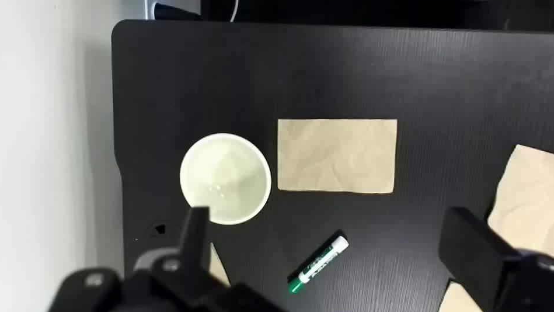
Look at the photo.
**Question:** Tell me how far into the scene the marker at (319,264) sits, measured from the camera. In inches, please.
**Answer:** 25.9

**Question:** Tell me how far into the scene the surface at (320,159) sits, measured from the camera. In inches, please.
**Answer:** 24.8

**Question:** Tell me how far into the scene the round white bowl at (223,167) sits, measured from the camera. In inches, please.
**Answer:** 25.0

